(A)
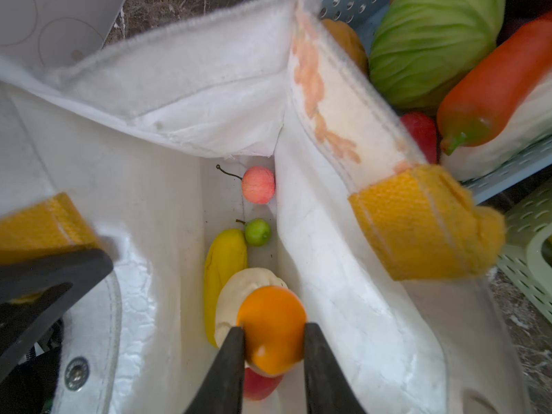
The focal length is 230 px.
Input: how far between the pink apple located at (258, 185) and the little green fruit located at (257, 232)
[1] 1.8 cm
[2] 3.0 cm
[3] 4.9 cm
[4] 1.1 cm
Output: [3]
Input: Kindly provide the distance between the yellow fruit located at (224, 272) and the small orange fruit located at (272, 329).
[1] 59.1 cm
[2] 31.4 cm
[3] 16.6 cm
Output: [3]
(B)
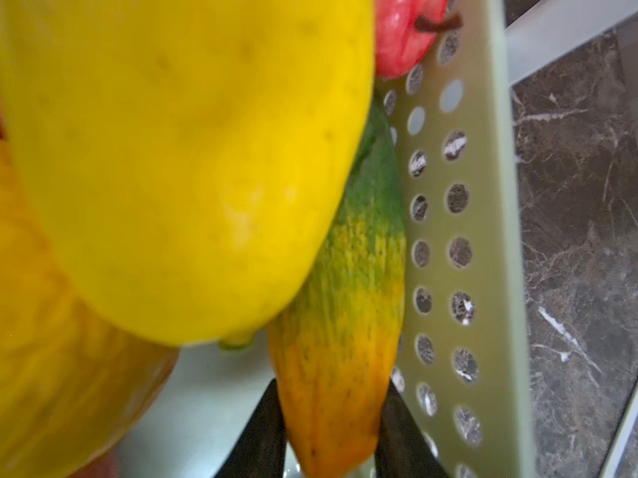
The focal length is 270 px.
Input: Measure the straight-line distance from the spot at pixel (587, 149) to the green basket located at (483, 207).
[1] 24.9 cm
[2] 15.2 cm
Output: [1]
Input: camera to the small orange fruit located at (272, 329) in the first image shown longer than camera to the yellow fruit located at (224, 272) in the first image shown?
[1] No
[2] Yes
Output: [1]
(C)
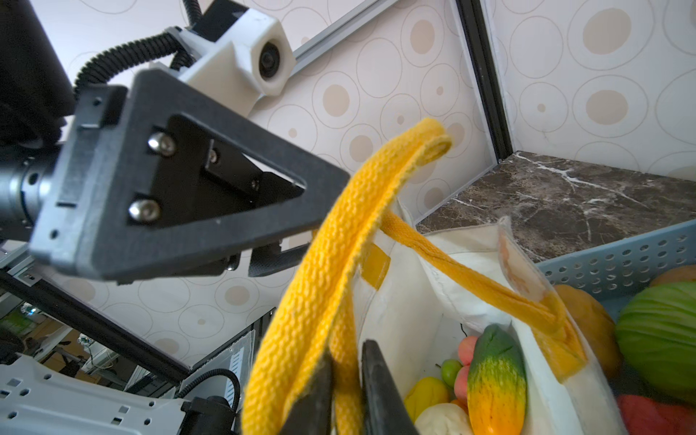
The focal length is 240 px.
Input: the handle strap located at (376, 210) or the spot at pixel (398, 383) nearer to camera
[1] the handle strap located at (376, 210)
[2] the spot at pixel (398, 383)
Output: [1]
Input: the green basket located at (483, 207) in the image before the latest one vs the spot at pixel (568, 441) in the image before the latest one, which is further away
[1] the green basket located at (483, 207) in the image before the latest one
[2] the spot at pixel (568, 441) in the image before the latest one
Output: [2]
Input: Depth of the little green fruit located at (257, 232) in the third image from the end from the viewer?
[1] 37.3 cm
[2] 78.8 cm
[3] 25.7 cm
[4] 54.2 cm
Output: [3]
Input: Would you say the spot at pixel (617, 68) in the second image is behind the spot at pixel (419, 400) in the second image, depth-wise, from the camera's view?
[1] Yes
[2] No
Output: [1]
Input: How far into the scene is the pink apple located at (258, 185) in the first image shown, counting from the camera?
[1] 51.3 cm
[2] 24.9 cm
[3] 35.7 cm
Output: [2]
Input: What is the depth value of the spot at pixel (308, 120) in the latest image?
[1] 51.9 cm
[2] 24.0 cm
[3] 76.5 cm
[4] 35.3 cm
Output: [1]
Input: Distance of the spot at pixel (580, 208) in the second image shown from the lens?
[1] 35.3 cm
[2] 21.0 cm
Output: [2]
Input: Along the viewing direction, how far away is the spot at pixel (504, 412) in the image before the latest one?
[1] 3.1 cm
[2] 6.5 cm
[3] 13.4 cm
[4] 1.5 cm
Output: [2]
